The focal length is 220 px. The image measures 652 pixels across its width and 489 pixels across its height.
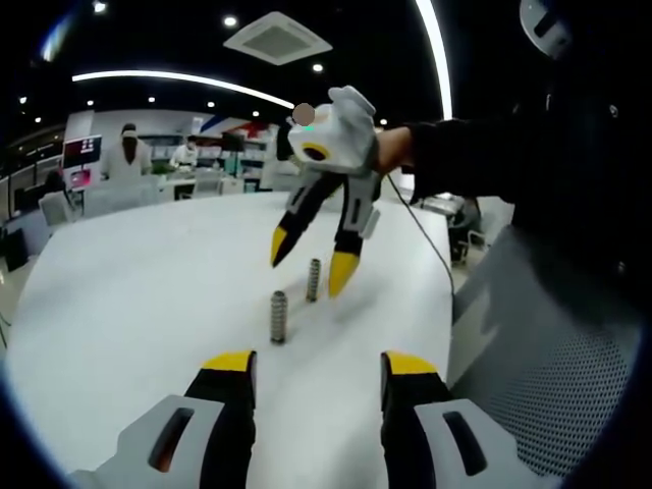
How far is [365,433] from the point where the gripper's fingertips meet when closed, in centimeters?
8.6

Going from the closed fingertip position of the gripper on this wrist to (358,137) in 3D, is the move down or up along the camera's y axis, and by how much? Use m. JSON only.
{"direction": "up", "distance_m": 0.164}

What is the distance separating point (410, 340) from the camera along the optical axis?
0.761 ft

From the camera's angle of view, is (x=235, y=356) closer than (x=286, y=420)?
Yes

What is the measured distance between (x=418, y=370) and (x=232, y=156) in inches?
168.22

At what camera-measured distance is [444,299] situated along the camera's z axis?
13.24 inches

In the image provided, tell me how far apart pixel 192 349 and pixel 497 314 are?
0.344m

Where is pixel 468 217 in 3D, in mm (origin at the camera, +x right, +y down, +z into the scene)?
(2371, -573, 2973)

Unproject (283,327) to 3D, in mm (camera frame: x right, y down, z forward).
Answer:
(-40, 74, 201)

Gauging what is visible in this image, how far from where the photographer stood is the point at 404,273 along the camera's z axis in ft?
1.381

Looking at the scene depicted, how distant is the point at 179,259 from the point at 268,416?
0.338 m

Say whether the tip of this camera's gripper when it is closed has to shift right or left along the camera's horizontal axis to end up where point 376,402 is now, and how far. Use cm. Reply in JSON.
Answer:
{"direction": "right", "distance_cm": 4.1}

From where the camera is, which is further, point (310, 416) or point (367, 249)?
point (367, 249)

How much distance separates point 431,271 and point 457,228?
10.572ft

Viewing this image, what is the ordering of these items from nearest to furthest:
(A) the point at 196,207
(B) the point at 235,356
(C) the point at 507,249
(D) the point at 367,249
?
(B) the point at 235,356
(C) the point at 507,249
(D) the point at 367,249
(A) the point at 196,207

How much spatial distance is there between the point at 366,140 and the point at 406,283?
280 millimetres

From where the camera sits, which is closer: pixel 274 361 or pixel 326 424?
pixel 326 424

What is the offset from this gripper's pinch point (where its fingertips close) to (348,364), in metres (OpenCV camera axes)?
(0.020, 0.052, 0.077)

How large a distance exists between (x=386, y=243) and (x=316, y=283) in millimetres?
388

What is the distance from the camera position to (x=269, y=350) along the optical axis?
0.194m

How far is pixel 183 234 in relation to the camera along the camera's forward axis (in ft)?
1.549

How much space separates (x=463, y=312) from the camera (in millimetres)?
290

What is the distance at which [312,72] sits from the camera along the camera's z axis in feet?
9.026

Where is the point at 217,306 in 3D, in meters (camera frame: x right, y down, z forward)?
(-0.136, 0.068, 0.244)

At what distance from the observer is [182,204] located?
2.791 feet

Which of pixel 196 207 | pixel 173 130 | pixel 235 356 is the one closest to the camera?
pixel 235 356

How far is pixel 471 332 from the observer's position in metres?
0.231
